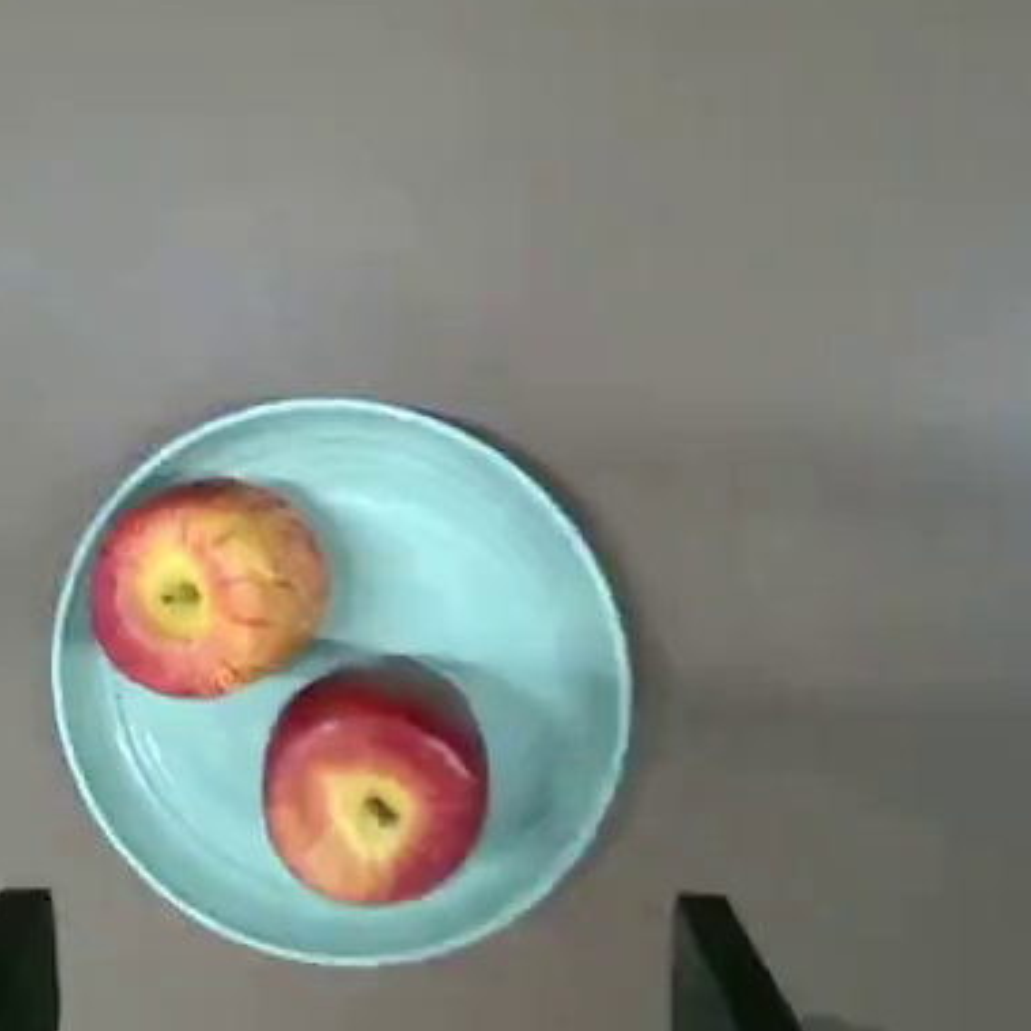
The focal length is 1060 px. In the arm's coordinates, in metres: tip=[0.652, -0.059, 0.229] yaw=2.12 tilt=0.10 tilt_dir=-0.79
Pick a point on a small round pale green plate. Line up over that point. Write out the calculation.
Small round pale green plate: at (461, 567)
Where the gripper would land: (474, 621)
Error right in the picture ≈ -0.004 m
Error up in the picture ≈ 0.019 m
Picture right, in the arm's axes = (cos(yaw), sin(yaw)) = (cos(2.12), sin(2.12)) = (-0.522, 0.853)
Picture up, in the arm's axes = (-sin(yaw), cos(yaw)) = (-0.853, -0.522)
Move = error right × picture right + error up × picture up = -0.004 × (-0.522, 0.853) + 0.019 × (-0.853, -0.522) = (-0.014, -0.013) m
New position = tip + move = (0.652, -0.059) + (-0.014, -0.013) = (0.638, -0.072) m
Length of the move = √((-0.014)² + (-0.013)²) = 0.019 m
Already lined up (within 0.02 m)? 0.019 < 0.02, so yes
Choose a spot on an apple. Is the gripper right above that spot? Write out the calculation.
Apple: at (213, 580)
Where the gripper would land: (474, 621)
Error right in the picture ≈ -0.076 m
Error up in the picture ≈ 0.021 m
Picture right, in the arm's axes = (cos(yaw), sin(yaw)) = (cos(2.12), sin(2.12)) = (-0.522, 0.853)
Picture up, in the arm's axes = (-sin(yaw), cos(yaw)) = (-0.853, -0.522)
Move = error right × picture right + error up × picture up = -0.076 × (-0.522, 0.853) + 0.021 × (-0.853, -0.522) = (0.022, -0.076) m
New position = tip + move = (0.652, -0.059) + (0.022, -0.076) = (0.674, -0.135) m
Length of the move = √(0.022² + (-0.076)²) = 0.079 m
Lined up (within 0.02 m)? 0.079 ≥ 0.02, so no
